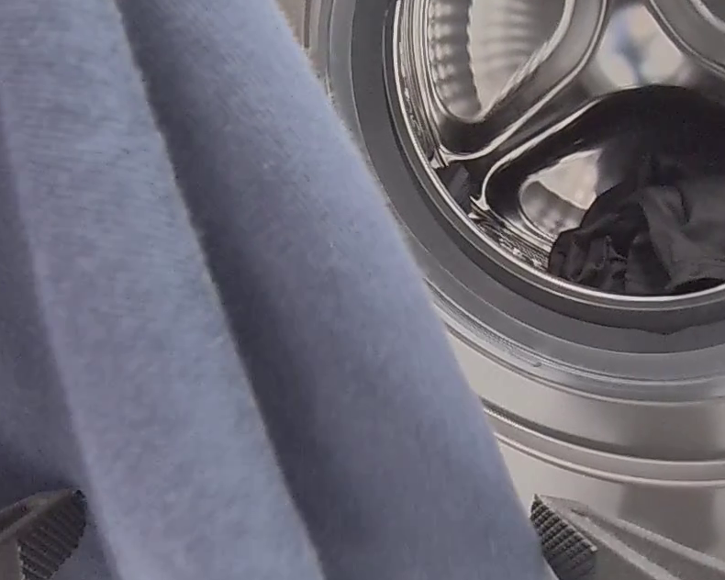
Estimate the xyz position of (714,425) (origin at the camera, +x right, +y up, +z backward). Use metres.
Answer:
(0.198, -0.077, -0.235)

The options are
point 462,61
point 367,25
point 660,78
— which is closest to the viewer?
point 367,25

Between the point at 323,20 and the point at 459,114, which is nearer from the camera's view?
the point at 323,20

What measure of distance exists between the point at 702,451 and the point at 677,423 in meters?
0.03

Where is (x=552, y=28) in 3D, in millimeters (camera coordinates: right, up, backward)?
(196, 256, -427)

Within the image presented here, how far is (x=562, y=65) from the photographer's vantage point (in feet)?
1.44

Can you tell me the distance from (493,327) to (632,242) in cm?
13.2

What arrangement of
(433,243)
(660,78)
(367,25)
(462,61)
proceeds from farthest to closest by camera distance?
(462,61) → (660,78) → (433,243) → (367,25)

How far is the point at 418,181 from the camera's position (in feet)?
1.04

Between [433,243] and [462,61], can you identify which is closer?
[433,243]

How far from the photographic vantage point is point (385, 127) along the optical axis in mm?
290

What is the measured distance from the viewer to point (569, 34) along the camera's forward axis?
0.42 m

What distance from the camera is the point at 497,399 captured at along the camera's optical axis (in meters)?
0.32

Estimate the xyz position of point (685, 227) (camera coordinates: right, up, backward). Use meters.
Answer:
(0.216, 0.039, -0.288)

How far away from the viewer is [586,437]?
0.951ft

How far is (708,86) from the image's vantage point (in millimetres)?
366

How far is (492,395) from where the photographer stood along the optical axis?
1.052ft

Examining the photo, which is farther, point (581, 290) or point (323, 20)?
point (581, 290)

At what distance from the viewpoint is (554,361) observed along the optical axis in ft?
0.92

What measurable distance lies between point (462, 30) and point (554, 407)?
409 mm

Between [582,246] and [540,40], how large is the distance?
21.9cm

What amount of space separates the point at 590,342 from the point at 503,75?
0.34 meters

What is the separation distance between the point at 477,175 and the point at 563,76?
0.15 m
